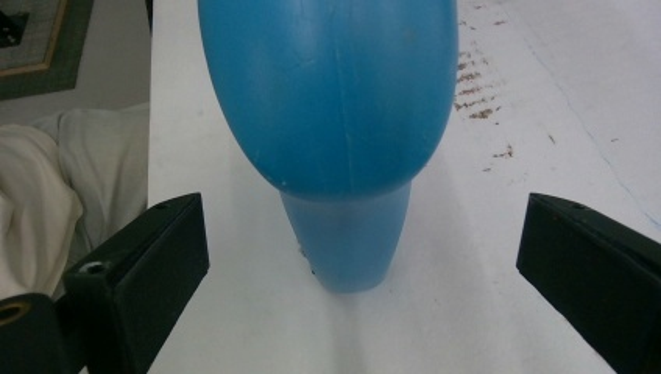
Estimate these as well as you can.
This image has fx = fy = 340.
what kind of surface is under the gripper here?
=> It's a white, flat tabletop with some brownish marks and scuffs on it.
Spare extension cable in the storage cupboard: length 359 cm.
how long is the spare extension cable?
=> The spare extension cable is 359 cm long.
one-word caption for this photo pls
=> Gripping
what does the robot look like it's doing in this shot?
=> It seems to be lining up its open jaws to grasp the object between them.
What is the distance between the camera and the bottle at column 335, row 117? Answer in centimeters.
=> 5.9 centimetres
